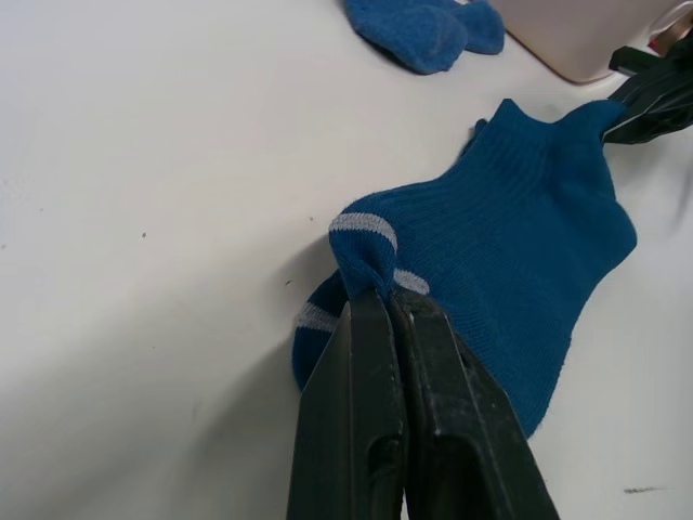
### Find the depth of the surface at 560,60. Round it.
0.35 m

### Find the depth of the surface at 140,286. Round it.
0.11 m

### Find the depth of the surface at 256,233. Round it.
0.14 m

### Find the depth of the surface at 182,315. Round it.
0.11 m

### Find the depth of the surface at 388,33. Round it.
0.24 m

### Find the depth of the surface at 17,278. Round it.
0.10 m

